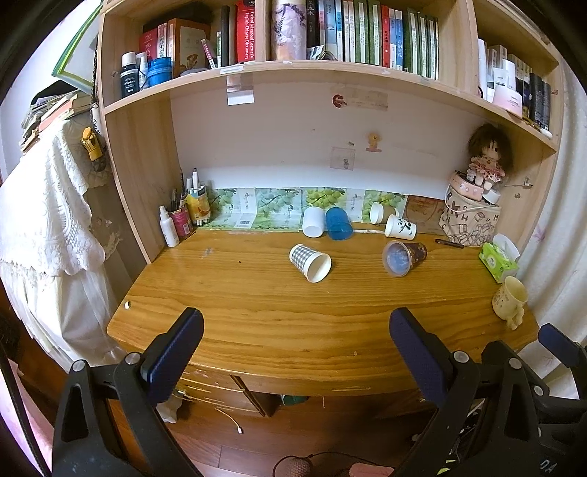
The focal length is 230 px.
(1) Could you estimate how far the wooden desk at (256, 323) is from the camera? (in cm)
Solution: In this image, the depth of the wooden desk at (256, 323) is roughly 42.3 cm.
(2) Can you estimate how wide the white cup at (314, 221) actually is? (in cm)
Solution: The white cup at (314, 221) measures 6.8 cm across.
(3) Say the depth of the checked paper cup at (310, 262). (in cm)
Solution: The checked paper cup at (310, 262) lies at roughly 48.2 cm from the camera.
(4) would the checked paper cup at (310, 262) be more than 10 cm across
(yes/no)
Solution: No
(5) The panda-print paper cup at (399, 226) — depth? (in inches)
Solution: The panda-print paper cup at (399, 226) is at a depth of 24.0 in.
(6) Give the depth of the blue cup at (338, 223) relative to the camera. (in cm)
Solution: In this image, the depth of the blue cup at (338, 223) is roughly 64.3 cm.
